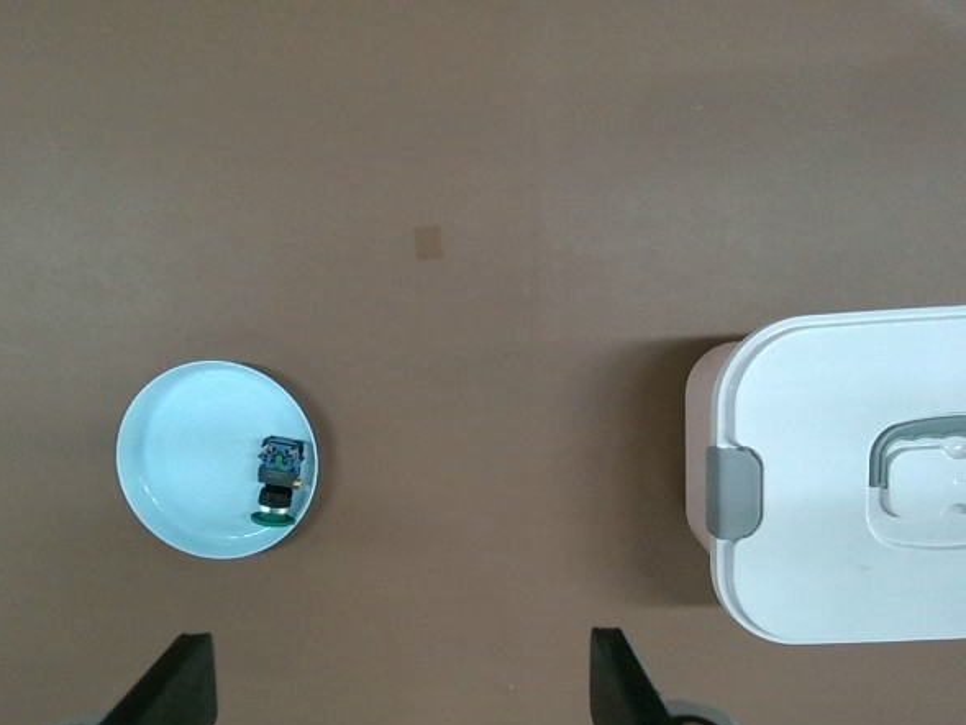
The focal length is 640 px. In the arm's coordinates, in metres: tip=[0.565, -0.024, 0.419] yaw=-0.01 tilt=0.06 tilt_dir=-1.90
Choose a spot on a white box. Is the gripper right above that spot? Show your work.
White box: pixel (835, 476)
Going straight down, the gripper lands at: (443, 403)
Gap right in the image ≈ 0.272 m
Gap up in the image ≈ -0.034 m
Image right, in the arm's axes = (cos(yaw), sin(yaw)) = (cos(-0.01), sin(-0.01)) = (1.000, -0.010)
Image up, in the arm's axes = (-sin(yaw), cos(yaw)) = (0.010, 1.000)
Move = gap right × image right + gap up × image up = 0.272 × (1.000, -0.010) + (-0.034) × (0.010, 1.000) = (0.272, -0.037) m
Target = tip + move = (0.565, -0.024) + (0.272, -0.037) = (0.837, -0.061) m
Length of the move = √(0.272² + (-0.037)²) = 0.275 m
Lined up (within 0.02 m)? 0.275 ≥ 0.02, so no
